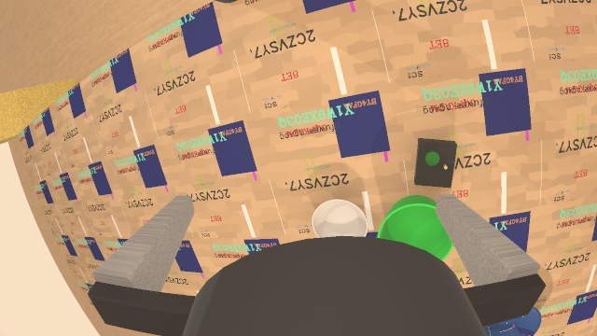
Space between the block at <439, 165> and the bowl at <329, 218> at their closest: 3.7 inches
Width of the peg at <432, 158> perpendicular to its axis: 0.9 inches
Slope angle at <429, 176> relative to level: 0°
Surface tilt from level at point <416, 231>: 0°
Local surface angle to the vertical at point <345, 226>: 90°
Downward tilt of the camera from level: 63°
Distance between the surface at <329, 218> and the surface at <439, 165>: 8.3 inches
